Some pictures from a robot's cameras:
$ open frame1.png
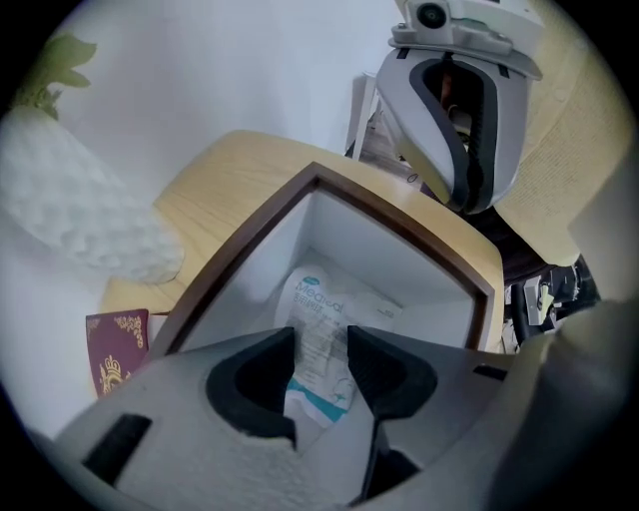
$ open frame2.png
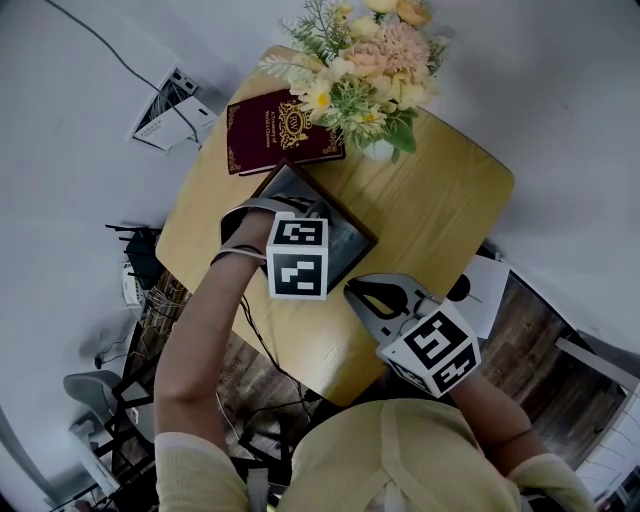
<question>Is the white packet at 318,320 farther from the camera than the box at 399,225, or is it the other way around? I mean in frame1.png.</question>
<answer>The white packet is further away.</answer>
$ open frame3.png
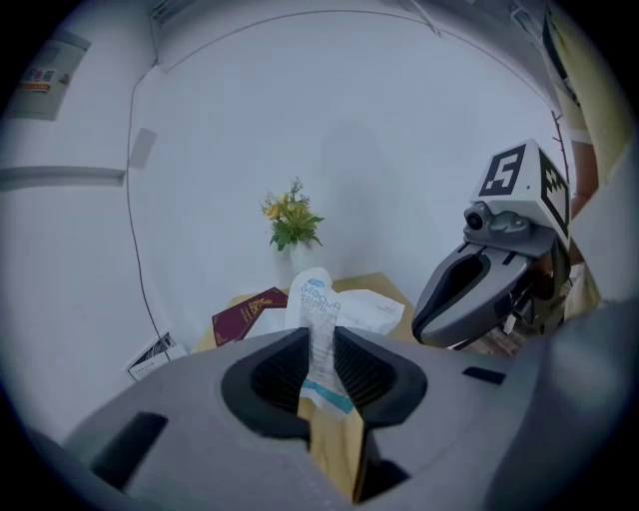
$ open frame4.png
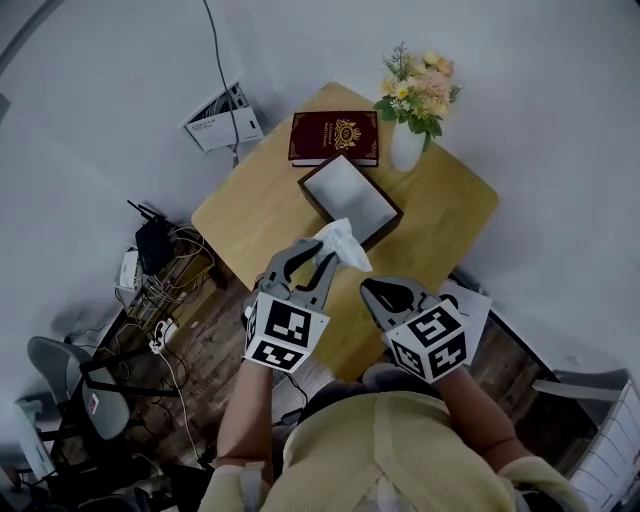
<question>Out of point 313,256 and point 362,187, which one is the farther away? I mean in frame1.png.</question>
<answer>Point 313,256, by depth.</answer>
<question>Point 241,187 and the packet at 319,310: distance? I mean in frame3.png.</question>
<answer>Best guess: 526mm.</answer>
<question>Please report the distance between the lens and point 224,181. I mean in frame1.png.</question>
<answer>It's roughly 178mm from the lens.</answer>
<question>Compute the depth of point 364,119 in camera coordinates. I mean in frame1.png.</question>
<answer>924mm, roughly.</answer>
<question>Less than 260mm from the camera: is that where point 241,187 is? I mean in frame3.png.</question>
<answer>no</answer>
